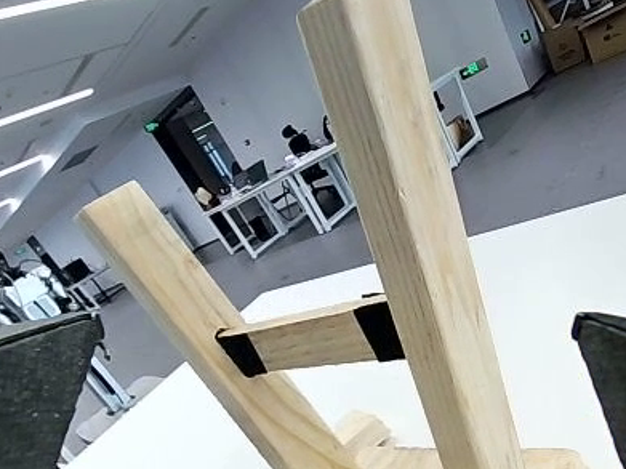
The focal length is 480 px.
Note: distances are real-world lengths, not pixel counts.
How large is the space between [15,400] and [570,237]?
489mm

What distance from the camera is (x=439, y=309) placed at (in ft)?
0.487

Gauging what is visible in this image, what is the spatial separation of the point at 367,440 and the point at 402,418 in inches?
1.49

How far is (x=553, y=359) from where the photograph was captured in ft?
1.062

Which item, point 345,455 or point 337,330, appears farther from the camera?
point 345,455

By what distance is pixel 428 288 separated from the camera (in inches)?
5.74

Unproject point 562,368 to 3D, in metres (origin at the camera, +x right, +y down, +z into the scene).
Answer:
(0.168, 0.090, 0.310)

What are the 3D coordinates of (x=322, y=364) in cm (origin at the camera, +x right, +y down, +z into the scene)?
(0.4, 5.8, 21.1)

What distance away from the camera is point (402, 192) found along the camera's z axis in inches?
5.51

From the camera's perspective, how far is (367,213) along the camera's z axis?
0.485 feet

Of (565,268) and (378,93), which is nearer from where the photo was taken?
(378,93)

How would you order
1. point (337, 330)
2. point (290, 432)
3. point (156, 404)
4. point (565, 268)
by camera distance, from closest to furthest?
1. point (337, 330)
2. point (290, 432)
3. point (565, 268)
4. point (156, 404)

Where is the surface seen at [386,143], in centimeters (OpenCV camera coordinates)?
(2.0, -2.5, 13.7)

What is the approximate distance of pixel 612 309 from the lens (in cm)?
33.7

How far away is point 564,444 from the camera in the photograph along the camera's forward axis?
25.6 cm

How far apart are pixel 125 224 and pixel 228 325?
0.073m

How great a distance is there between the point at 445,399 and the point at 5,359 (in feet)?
0.426

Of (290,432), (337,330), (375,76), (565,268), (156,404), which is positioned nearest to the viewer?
(375,76)

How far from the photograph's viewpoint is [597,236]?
43.6cm

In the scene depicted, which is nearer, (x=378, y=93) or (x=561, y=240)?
(x=378, y=93)

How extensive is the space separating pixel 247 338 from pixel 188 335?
0.035 metres

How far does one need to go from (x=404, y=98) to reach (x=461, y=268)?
57mm

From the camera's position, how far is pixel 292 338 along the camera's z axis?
0.217 metres
